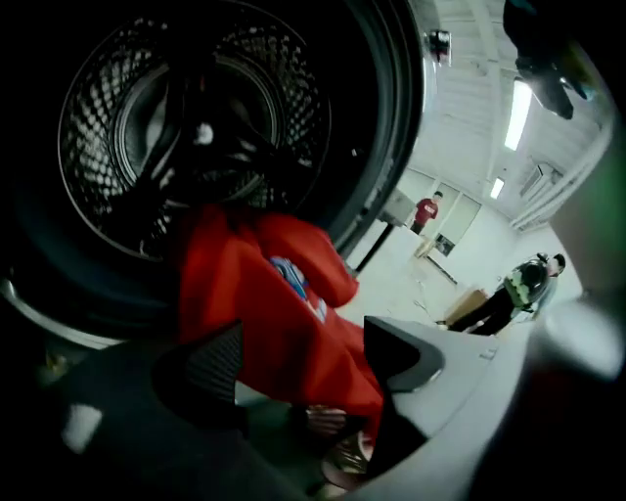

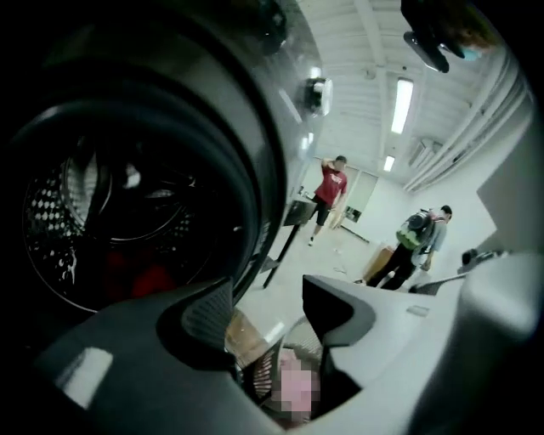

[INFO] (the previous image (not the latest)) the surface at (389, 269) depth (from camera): 212 centimetres.
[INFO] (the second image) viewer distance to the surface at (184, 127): 7 centimetres.
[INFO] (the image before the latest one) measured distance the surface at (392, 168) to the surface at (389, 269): 227 centimetres.
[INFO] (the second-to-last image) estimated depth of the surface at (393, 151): 17 centimetres.
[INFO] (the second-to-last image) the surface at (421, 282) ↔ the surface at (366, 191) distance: 287 centimetres.
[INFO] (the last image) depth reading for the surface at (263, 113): 10 centimetres.
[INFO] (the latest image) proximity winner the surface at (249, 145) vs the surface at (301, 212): The surface at (249, 145).
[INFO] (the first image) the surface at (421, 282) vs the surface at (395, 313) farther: The surface at (421, 282).
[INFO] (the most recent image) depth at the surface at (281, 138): 14 centimetres.
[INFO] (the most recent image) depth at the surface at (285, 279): 130 centimetres.
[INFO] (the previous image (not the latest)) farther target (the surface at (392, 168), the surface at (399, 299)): The surface at (399, 299).
